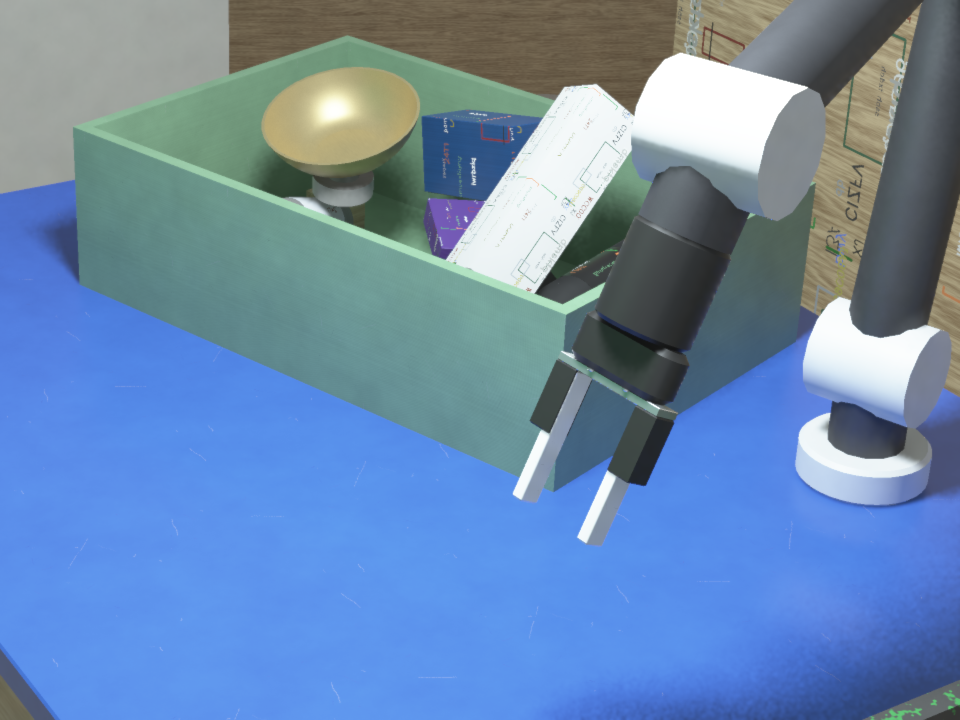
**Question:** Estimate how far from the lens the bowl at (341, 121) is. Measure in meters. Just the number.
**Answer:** 2.20

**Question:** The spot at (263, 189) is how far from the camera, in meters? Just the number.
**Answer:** 2.32

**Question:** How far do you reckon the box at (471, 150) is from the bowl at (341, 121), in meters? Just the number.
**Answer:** 0.18

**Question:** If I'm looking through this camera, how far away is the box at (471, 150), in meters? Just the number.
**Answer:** 2.09

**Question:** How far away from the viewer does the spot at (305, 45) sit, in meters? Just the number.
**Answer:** 5.21

